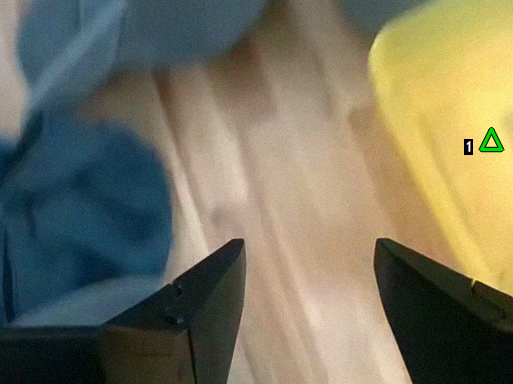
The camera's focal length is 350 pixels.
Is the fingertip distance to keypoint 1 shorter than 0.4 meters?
Yes
